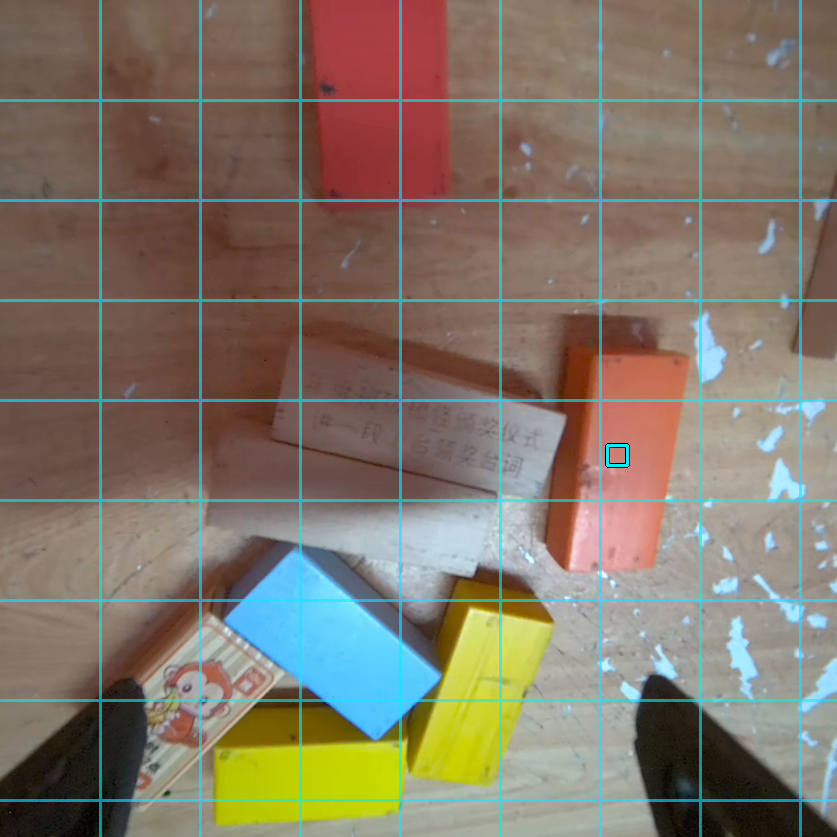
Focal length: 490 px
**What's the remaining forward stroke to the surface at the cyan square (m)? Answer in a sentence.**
Looking down the gripper's axis, the fingertips are behind the surface at the cyan square by 0.056 m.

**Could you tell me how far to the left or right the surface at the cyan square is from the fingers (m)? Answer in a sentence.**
To be in line with the surface at the cyan square, the fingertips should slide 0.063 m right.

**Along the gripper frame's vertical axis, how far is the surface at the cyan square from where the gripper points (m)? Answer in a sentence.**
The vertical component of the surface at the cyan square's offset from the gripper axis, in the wrist image, is 0.019 m up.

